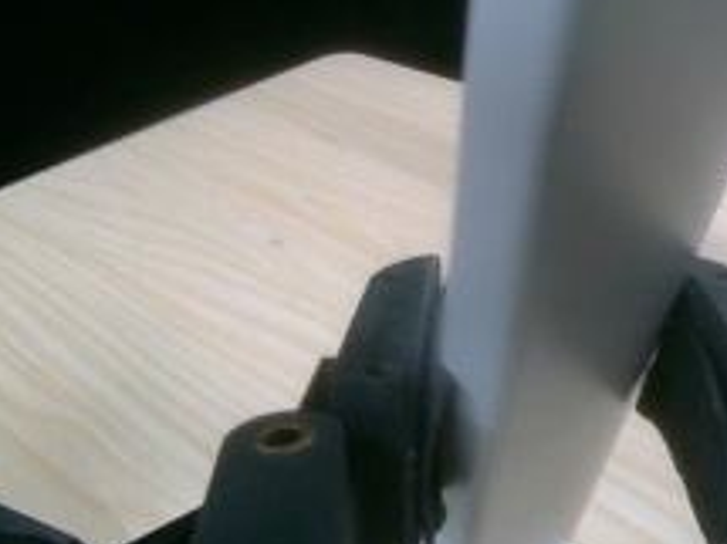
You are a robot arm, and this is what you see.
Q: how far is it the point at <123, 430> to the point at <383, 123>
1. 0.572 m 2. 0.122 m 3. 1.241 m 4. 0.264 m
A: 4.
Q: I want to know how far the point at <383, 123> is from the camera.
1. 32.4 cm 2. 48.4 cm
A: 2.
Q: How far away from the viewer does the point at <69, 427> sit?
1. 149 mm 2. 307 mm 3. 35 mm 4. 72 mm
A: 2.
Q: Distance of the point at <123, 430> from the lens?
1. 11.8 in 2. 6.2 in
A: 1.
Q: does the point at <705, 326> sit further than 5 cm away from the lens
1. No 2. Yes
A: 2.
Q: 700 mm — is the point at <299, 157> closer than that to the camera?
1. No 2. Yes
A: 2.
